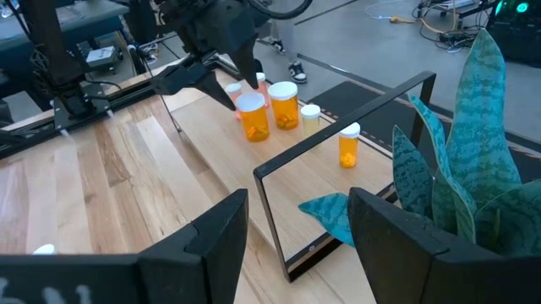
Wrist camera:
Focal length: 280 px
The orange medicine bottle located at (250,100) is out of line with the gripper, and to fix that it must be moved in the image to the right.
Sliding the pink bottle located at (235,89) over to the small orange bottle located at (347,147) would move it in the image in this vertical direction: down.
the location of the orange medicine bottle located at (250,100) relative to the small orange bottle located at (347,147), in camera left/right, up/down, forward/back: 12.7 cm left, 6.9 cm up and 5.2 cm forward
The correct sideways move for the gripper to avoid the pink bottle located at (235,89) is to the right.
